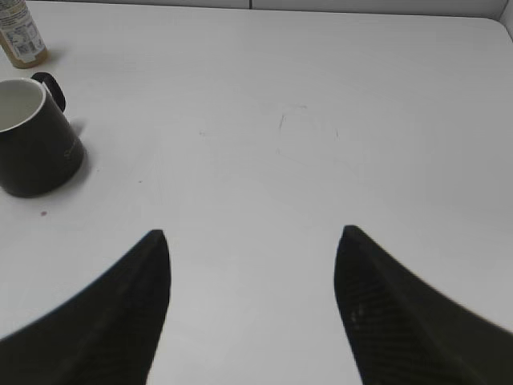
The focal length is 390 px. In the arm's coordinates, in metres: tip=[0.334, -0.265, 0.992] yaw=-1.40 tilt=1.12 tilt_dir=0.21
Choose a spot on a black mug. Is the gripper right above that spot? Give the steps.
Black mug: pixel (42, 151)
Where the gripper would land: below the image
Gap right in the image ≈ -0.209 m
Gap up in the image ≈ 0.207 m
Image right, in the arm's axes = (cos(yaw), sin(yaw)) = (cos(-1.40), sin(-1.40)) = (0.170, -0.985)
Image up, in the arm's axes = (-sin(yaw), cos(yaw)) = (0.985, 0.170)
Move = gap right × image right + gap up × image up = -0.209 × (0.170, -0.985) + 0.207 × (0.985, 0.170) = (0.168, 0.241) m
Goal = tip + move = (0.334, -0.265) + (0.168, 0.241) = (0.502, -0.024) m
Distance to move = √(0.168² + 0.241²) = 0.294 m
Lined up (within 0.02 m)? 0.294 ≥ 0.02, so no
